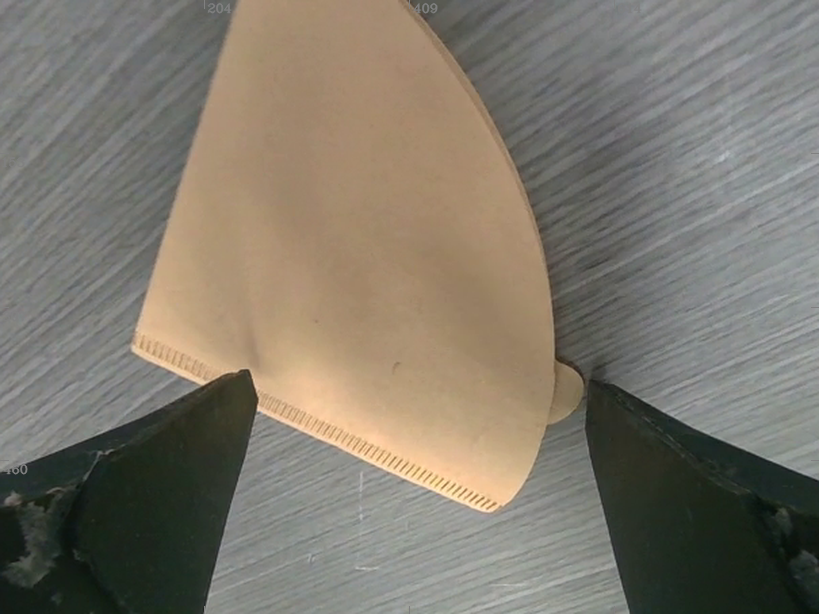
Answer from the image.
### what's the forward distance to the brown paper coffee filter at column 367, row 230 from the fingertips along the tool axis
I'd say 1.0 in.

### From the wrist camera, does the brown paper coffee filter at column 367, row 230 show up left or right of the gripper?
The answer is left.

